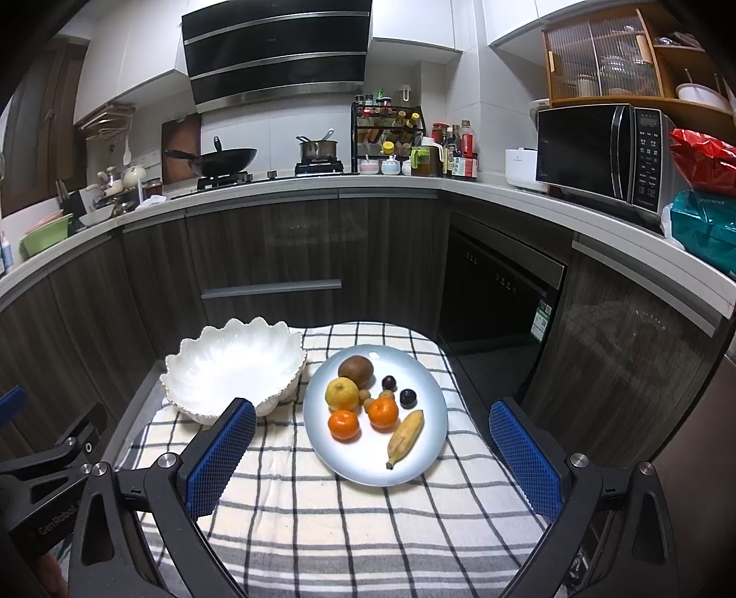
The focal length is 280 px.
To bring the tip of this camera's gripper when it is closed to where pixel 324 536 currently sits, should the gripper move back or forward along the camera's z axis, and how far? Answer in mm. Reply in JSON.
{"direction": "forward", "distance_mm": 136}

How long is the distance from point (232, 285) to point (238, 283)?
0.092 ft

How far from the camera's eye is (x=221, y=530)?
0.247 meters

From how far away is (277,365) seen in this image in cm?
55.1

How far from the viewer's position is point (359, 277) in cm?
109.5

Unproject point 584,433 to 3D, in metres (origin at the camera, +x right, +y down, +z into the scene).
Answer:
(0.398, 0.220, 0.390)

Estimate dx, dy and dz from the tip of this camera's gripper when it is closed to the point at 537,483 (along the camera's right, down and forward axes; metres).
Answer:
(0.051, 0.016, -0.063)

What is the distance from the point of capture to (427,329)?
49.37 inches

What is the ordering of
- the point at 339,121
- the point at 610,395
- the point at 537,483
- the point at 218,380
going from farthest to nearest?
the point at 339,121, the point at 218,380, the point at 610,395, the point at 537,483

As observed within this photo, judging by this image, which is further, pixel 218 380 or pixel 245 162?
pixel 245 162

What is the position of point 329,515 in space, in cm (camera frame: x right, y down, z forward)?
(-5.5, 25.2, 29.3)

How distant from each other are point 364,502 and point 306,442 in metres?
0.135

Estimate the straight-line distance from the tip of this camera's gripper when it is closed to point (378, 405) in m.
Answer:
0.306

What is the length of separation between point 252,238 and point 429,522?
3.314 feet

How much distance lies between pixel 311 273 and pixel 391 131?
2.699 feet

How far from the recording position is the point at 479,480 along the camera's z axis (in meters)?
0.320

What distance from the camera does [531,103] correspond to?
76.5 centimetres

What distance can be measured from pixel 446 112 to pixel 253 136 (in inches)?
40.49

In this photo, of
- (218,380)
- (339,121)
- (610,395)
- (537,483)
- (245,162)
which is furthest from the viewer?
(339,121)

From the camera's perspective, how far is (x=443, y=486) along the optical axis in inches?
12.86

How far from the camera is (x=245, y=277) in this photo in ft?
3.371

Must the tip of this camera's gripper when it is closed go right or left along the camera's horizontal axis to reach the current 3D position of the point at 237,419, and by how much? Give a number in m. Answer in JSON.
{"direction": "left", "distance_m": 0.051}

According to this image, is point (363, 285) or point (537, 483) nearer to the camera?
point (537, 483)

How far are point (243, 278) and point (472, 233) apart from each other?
0.852 metres

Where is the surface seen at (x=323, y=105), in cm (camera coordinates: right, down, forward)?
(-26.3, -111.9, 118.6)

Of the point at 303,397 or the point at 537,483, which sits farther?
the point at 303,397

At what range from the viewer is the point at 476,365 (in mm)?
874
